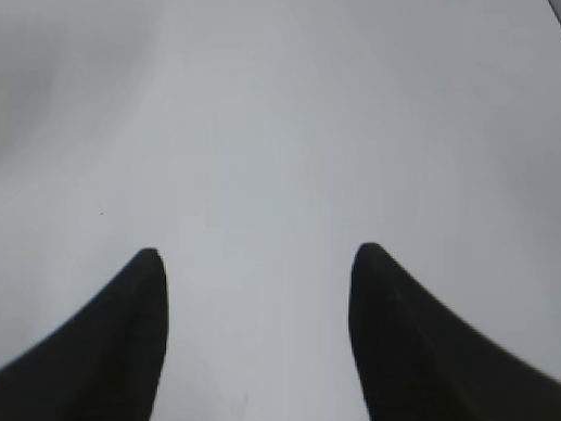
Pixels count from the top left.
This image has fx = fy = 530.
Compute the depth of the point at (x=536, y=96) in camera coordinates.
Roughly 0.427 m
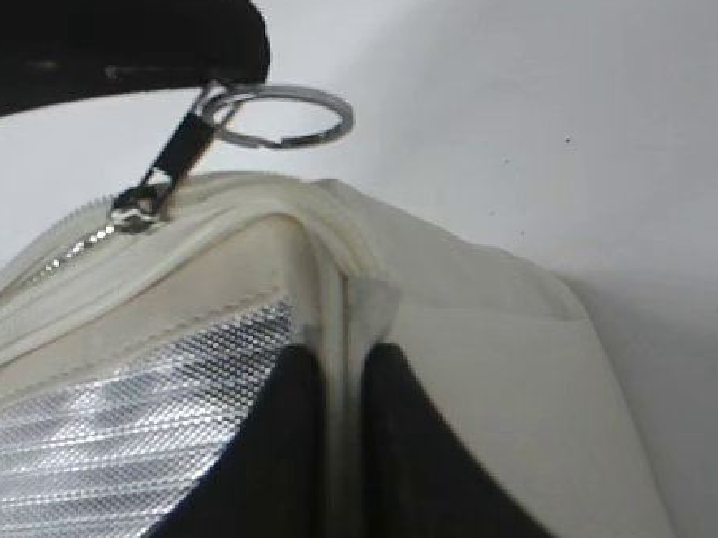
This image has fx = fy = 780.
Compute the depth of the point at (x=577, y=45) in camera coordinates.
Roughly 0.206 m
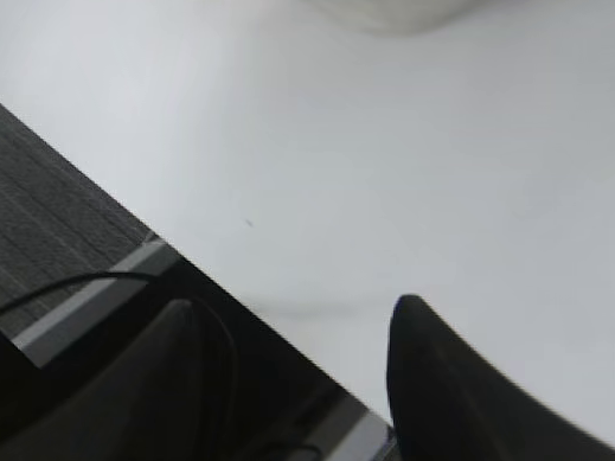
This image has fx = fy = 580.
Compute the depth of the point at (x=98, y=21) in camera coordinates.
Roughly 0.275 m
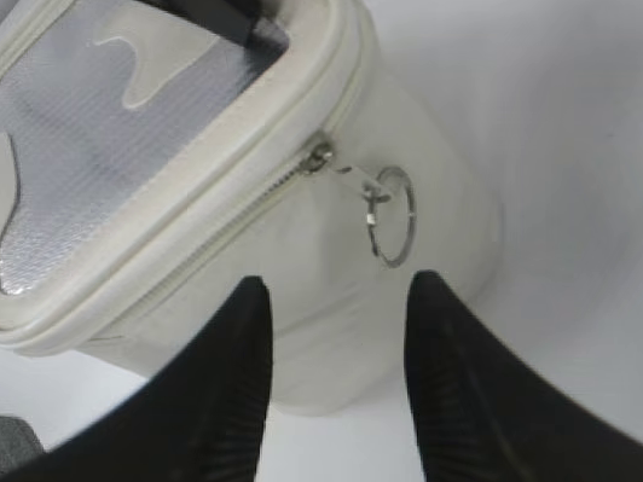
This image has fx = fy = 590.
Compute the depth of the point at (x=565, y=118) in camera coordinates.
Roughly 0.203 m
